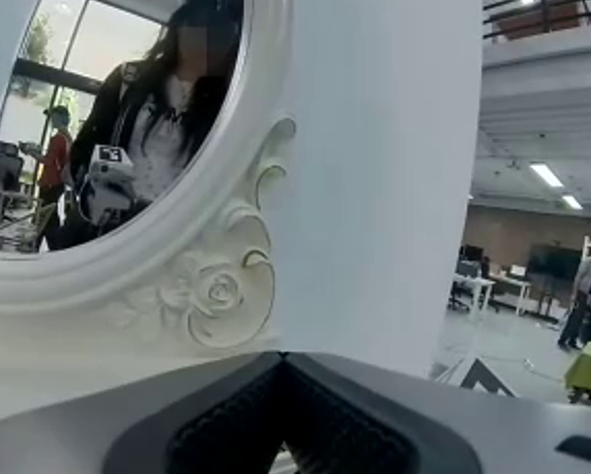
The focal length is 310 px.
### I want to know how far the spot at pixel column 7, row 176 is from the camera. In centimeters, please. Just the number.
24.8

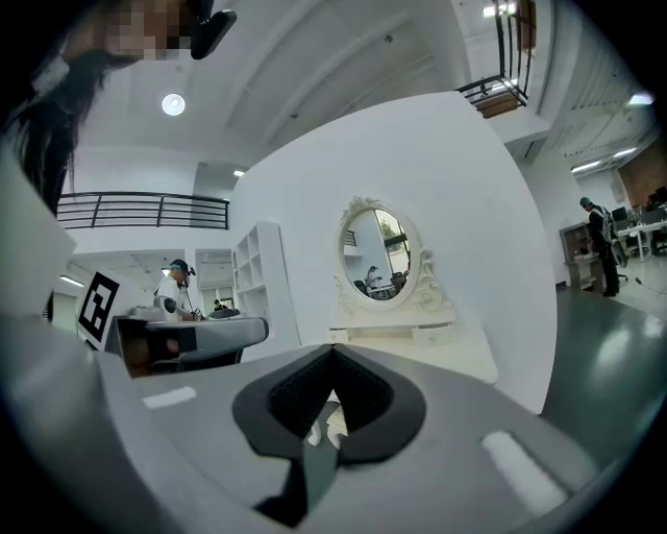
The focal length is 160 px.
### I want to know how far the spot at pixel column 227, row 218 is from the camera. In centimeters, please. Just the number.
326.1

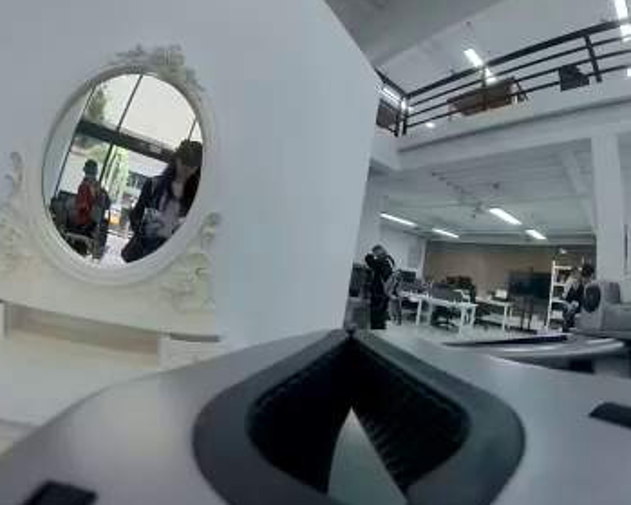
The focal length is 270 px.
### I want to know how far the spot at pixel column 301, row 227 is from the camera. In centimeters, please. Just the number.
100.4

